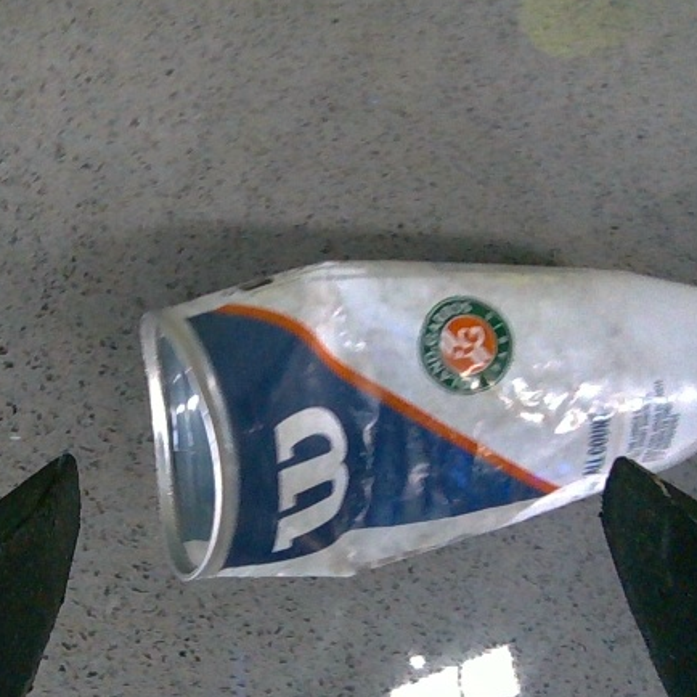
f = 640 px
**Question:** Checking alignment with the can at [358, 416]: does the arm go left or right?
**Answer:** right

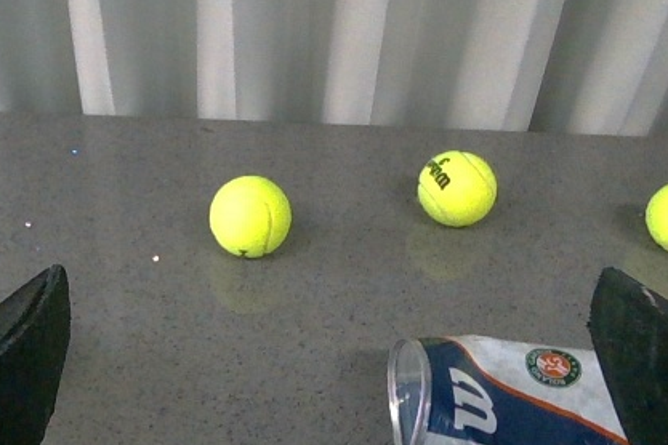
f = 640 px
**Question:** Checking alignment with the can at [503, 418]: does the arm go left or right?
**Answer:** right

